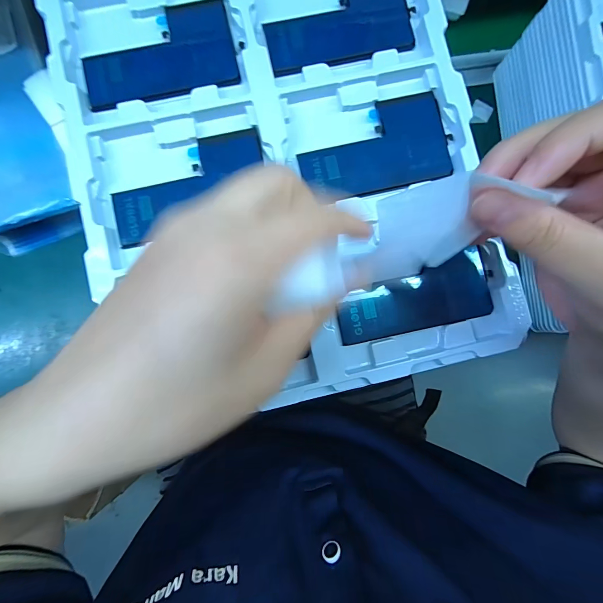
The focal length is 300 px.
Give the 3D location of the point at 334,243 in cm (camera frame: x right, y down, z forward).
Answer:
(1.4, -2.4, 12.5)

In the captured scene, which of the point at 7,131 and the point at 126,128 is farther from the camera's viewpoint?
the point at 7,131

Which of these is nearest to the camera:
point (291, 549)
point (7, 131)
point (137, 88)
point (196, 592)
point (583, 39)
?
point (196, 592)

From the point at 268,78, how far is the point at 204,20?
0.069 metres

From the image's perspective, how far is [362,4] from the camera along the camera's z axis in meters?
0.230

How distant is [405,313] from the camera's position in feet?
0.699

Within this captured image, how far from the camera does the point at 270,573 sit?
0.185 m

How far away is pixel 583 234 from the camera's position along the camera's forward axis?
115mm

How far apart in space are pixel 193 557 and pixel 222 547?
0.019m

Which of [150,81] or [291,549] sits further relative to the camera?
[150,81]

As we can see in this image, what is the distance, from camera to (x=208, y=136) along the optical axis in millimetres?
218

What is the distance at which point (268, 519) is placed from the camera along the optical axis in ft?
0.713

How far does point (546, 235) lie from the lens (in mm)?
119

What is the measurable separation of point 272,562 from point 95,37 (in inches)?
14.96

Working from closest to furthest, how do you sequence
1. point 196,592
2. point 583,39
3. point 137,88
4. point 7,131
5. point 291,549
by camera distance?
1. point 196,592
2. point 291,549
3. point 137,88
4. point 583,39
5. point 7,131

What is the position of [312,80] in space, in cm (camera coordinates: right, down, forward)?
(0.8, -16.0, 22.0)

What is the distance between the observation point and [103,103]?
0.216m

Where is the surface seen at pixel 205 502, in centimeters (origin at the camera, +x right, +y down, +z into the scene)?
(-7.4, 15.5, 23.5)

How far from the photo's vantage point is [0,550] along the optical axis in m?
0.178

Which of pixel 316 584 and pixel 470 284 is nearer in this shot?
pixel 316 584

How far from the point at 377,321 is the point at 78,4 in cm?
31.2

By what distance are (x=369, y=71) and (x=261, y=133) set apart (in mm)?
92

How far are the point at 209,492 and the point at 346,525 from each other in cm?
11.1
